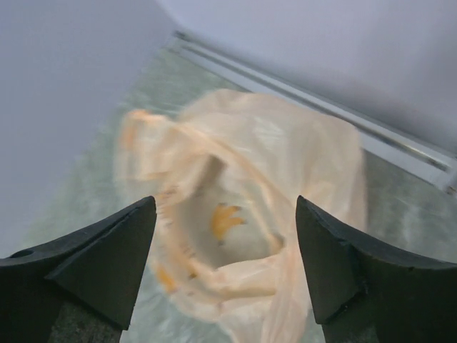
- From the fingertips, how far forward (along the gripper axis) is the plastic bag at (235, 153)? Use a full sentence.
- To be level with the plastic bag at (235, 153), the gripper must still advance 143 millimetres.
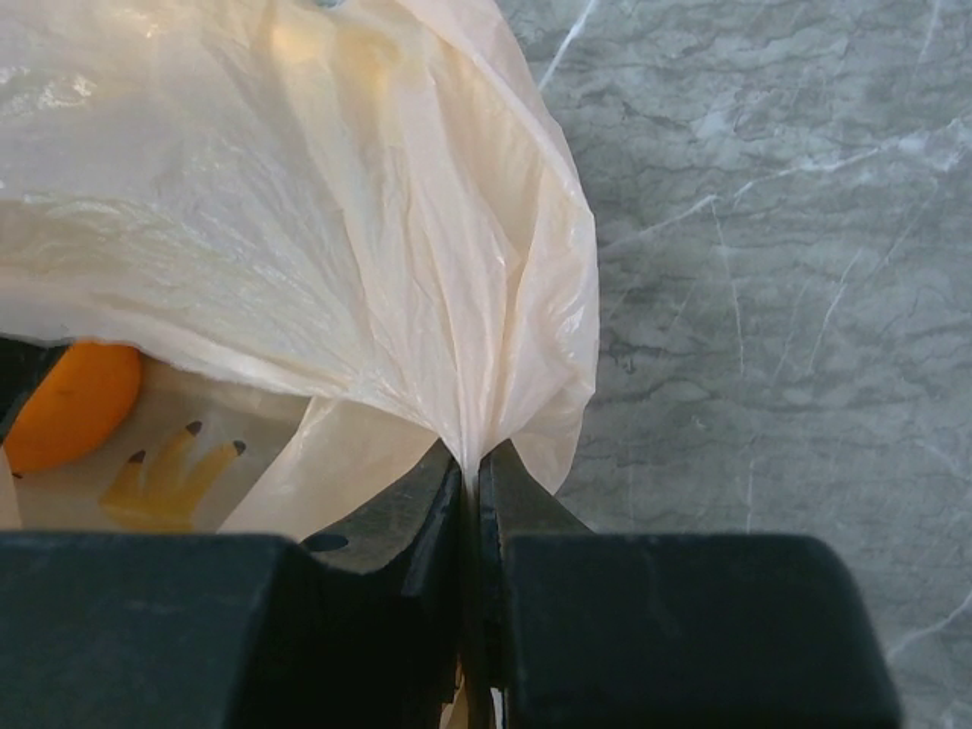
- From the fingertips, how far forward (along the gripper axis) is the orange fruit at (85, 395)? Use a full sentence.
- To be level with the orange fruit at (85, 395), the gripper must still advance 56 millimetres.
